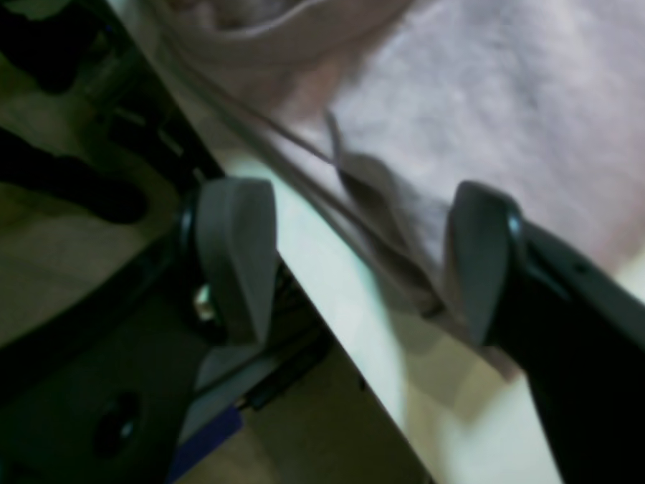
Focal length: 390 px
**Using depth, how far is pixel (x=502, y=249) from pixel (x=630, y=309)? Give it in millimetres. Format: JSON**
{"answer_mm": 26}

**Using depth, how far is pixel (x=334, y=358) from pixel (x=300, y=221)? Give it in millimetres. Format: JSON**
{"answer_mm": 803}

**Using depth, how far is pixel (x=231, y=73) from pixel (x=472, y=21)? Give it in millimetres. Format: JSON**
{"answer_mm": 111}

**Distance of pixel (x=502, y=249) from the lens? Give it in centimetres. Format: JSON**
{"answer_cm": 7.9}

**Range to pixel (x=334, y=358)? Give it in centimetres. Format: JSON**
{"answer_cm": 93.4}

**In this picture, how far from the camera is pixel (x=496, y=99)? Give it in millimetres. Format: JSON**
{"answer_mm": 153}

